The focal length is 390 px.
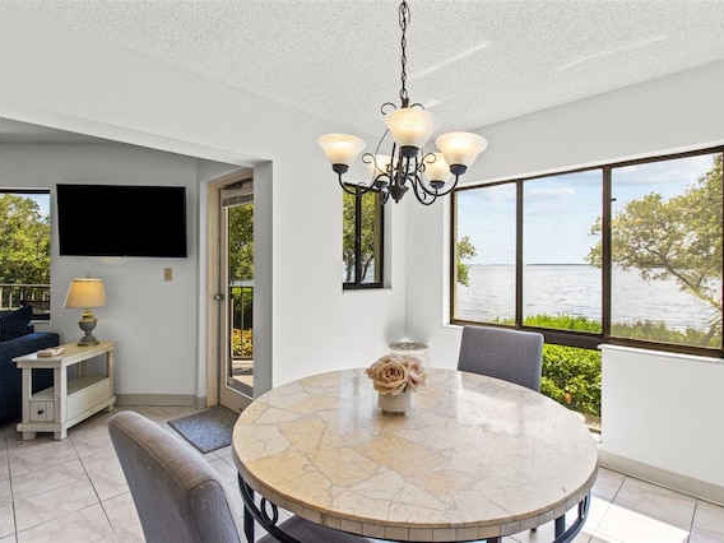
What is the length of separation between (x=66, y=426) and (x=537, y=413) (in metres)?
3.30

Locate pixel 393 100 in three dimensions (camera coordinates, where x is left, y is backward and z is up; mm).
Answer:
(-218, -2694, 1185)

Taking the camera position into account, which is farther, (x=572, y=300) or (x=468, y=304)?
(x=468, y=304)

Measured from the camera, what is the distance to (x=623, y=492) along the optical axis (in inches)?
88.0

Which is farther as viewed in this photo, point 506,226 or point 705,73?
point 506,226

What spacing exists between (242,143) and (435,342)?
228cm

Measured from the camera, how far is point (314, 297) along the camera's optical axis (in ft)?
9.93

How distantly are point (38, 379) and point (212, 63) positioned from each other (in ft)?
9.77

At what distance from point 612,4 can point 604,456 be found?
259 centimetres

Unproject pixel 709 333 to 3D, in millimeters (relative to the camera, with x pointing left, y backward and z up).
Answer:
(-2076, -2272, -369)

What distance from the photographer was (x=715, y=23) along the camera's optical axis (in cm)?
179

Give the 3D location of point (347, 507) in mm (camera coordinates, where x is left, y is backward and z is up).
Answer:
(33, -912, -551)

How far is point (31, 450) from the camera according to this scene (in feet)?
9.13

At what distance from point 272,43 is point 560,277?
2473mm

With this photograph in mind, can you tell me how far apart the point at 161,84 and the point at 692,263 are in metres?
3.32

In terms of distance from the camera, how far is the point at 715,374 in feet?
7.01

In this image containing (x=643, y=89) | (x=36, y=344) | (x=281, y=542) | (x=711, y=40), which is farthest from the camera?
(x=36, y=344)

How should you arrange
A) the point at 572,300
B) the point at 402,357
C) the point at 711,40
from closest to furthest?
the point at 402,357
the point at 711,40
the point at 572,300

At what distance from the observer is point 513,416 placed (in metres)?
1.44

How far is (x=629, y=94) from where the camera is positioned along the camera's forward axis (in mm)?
2428

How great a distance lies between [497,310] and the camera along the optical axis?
328 cm

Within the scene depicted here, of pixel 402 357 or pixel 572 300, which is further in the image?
pixel 572 300

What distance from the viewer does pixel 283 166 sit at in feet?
9.32
